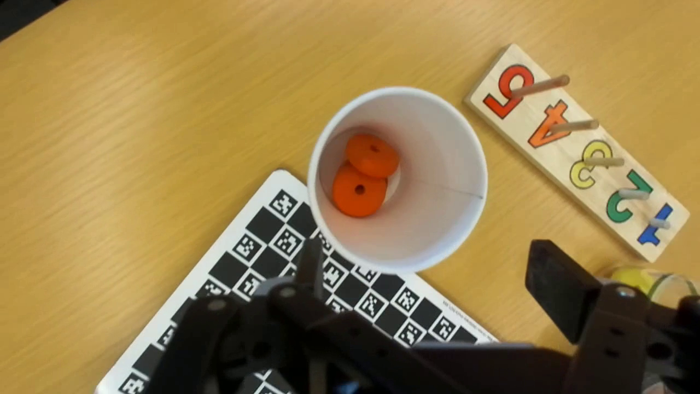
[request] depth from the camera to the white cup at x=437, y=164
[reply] around 233 millimetres
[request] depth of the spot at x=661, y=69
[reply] around 326 millimetres
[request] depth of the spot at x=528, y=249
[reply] around 327 millimetres
